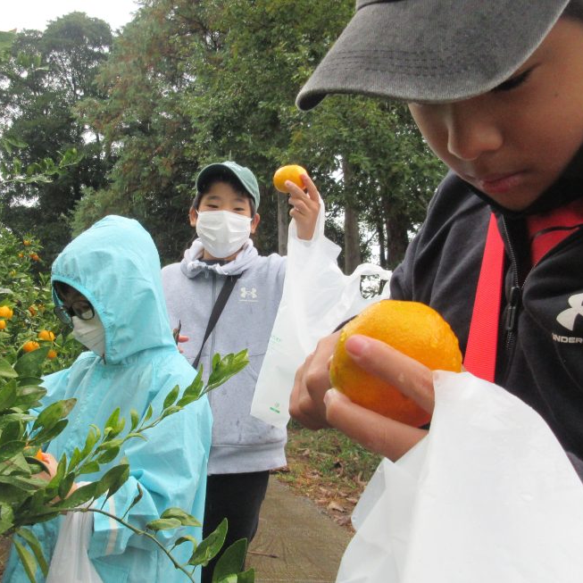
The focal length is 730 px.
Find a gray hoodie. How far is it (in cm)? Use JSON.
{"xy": [229, 337], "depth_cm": 179.4}
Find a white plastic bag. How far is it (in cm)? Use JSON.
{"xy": [307, 316], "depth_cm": 133.3}
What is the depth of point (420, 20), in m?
0.691
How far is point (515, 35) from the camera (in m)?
0.656
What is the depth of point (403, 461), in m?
0.660
